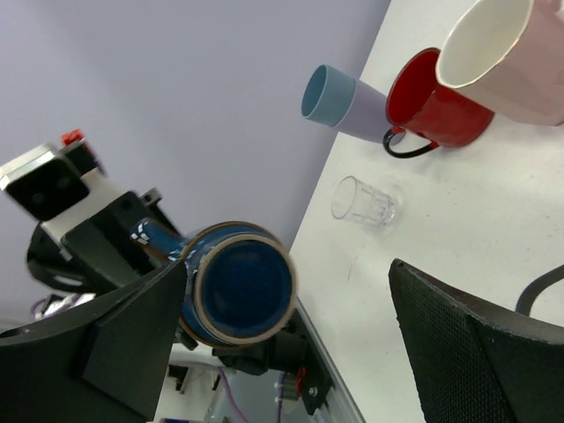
Operator: If x-coordinates increased from the right edge toward the left edge, would the dark blue mug at (241,286) have a lower x-coordinate than the pale pink mug at (522,40)? Answer in JSON.
Robot: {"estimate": "no"}
Operator: If a crop box centered on the dark blue mug at (241,286) were slid until it was centered on the pale pink mug at (522,40), would it slide left or right? Answer in JSON.
Robot: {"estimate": "right"}
Operator: Which of left or right would make the claim 'the red cup isn't on the gripper's ___' a lie, judging by the camera view? Answer in JSON.
Robot: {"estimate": "right"}
Operator: To group a napkin with the red cup, which side of the photo, right or left, should it be placed on? Answer in JSON.
Robot: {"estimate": "right"}
Operator: If you slide a card upward over the picture from the bottom, which of the red cup or the pale pink mug at (522,40) disappears sooner? Answer in JSON.
Robot: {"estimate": "the red cup"}
